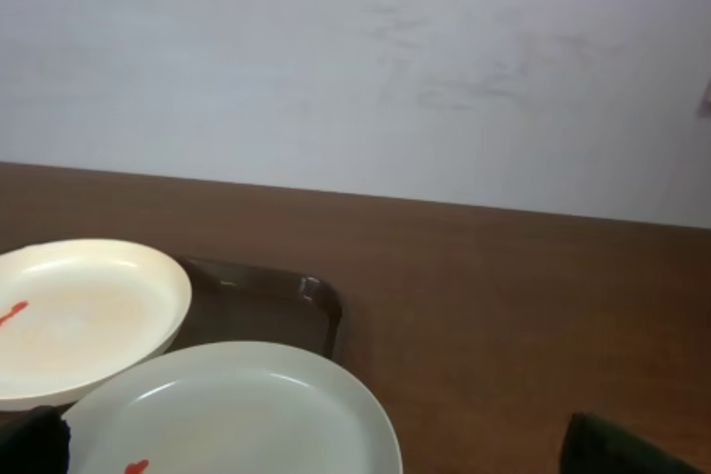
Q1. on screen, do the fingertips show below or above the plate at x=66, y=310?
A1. The fingertips appear below the plate at x=66, y=310 in the picture.

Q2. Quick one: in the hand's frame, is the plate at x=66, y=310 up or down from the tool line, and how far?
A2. The gripper should go 14 cm down.

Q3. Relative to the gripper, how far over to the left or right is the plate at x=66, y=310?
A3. Best guess: 19 cm left.

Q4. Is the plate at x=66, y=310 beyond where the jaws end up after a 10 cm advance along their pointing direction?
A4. yes

